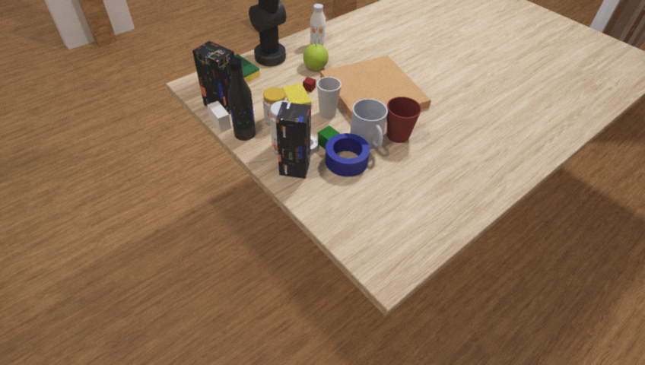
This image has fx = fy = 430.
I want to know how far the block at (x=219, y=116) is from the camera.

117.5 centimetres.

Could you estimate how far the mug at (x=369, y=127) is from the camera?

112.3 centimetres.

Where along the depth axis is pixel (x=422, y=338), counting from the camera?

161.1 centimetres.

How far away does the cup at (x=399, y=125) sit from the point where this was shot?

114.4 centimetres.

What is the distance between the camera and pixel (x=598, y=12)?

183.3 centimetres.

